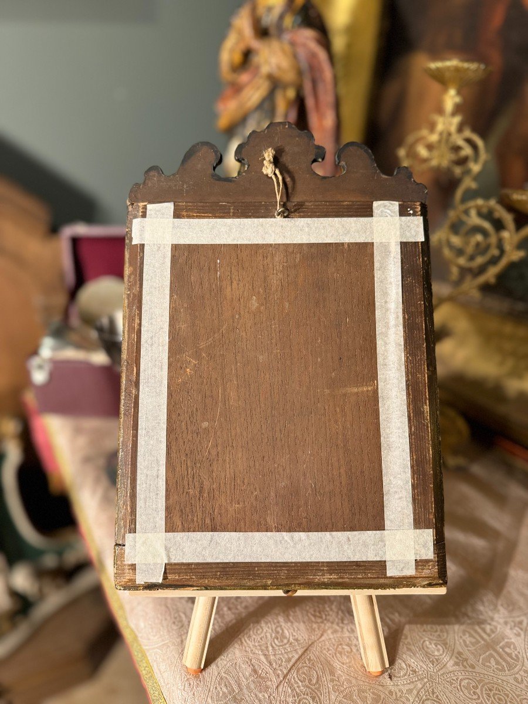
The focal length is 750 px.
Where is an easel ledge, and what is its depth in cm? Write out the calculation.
Pixel: (280, 592)
Edge pixels: (119, 590), (446, 590)
Size in pixels = 446 - 119 = 327 px
Physical size ~ 24.7 cm
Distance from the camera = focal length * physical size / size in pixels = 750 * 24.7 / 327 = 56.7 cm
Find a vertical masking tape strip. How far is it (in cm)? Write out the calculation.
Pixel: (152, 394)
Edge pixels: (149, 580), (158, 205)
Size in pixels = sqrt((158 - 149)**2 + (580 - 205)**2) = 375 px
Physical size ~ 28.5 cm
Distance from the camera = focal length * physical size / size in pixels = 750 * 28.5 / 375 = 57.0 cm
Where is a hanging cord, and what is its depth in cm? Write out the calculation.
Pixel: (276, 179)
Edge pixels: (267, 149), (284, 217)
Size in pixels = sqrt((284 - 267)**2 + (217 - 149)**2) = 70 px
Physical size ~ 5.3 cm
Distance from the camera = focal length * physical size / size in pixels = 750 * 5.3 / 70 = 56.8 cm
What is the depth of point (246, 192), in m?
0.583
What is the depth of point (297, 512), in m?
0.571
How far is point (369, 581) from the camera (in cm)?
56.4
